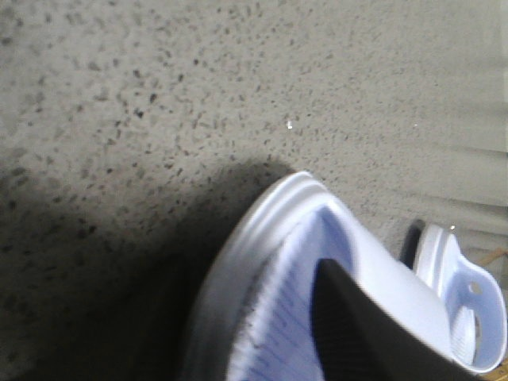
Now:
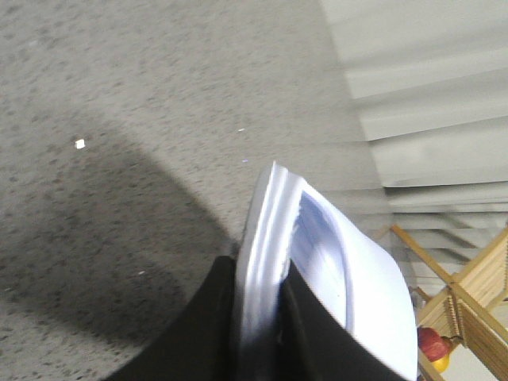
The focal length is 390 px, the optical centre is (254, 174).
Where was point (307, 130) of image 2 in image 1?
[466, 132]
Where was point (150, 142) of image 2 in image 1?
[344, 128]
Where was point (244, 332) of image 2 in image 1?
moved
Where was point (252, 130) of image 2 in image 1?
[424, 125]
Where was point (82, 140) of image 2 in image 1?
[293, 118]
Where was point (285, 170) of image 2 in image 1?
moved
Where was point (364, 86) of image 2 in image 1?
out of view
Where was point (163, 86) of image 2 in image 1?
[366, 62]
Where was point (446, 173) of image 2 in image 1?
out of view
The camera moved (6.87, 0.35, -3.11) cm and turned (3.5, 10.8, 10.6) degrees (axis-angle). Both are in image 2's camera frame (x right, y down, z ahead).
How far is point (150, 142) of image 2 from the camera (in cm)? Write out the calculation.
Same point in image 1: (344, 128)
Lens distortion: small
Without the rotation = (344, 128) rotated by (-3.5, -10.8, -10.6) degrees = (262, 144)
Shift in x = 262 - 150 = 112 px
Pixels from centre = 262 - 254 = 8 px
Depth = (focal length * move right - pixels from centre * move ahead) / shift = (390 * 6.87 - 8 * (-3.11)) / 112 = (2679.3 - (-24.88)) / 112 = 2704.18 / 112 = 24.1 cm
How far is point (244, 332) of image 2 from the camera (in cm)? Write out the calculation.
Same point in image 1: it moved, so can't triangulate
Depth ~ 9.0 cm
